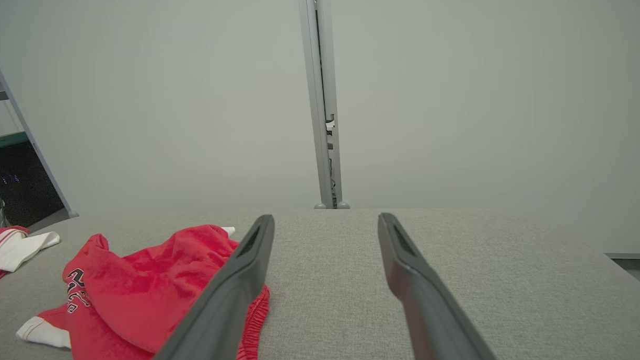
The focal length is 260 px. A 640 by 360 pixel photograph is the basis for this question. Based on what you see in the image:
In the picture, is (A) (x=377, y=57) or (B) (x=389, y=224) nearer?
(B) (x=389, y=224)

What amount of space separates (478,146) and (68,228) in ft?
3.113

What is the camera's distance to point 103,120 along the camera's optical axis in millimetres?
763

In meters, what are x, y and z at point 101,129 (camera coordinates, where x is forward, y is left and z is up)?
(0.775, 0.673, 0.156)

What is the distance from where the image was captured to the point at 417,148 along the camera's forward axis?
681mm

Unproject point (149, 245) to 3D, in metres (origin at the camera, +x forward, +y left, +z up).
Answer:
(0.406, 0.271, -0.104)

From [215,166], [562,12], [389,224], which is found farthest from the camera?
[215,166]

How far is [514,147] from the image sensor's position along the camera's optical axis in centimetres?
62.9

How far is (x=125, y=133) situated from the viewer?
0.772 meters

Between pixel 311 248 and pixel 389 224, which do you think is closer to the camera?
pixel 389 224

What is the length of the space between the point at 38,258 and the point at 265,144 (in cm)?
50.7

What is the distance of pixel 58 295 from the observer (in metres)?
0.314

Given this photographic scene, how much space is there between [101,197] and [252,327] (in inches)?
37.51

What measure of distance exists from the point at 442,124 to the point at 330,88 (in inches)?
11.79

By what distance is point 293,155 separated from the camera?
73.9 centimetres

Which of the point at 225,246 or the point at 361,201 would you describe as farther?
the point at 361,201

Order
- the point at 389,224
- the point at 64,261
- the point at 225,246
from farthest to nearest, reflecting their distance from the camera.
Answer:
1. the point at 64,261
2. the point at 225,246
3. the point at 389,224

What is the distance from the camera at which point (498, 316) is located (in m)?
0.236

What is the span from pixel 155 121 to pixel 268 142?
1.117 feet

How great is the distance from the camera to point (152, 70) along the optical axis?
0.689 m

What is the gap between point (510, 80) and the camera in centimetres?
57.7

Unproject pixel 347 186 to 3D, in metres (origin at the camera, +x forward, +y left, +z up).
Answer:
(0.764, -0.080, -0.019)

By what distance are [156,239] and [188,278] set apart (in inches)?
9.67
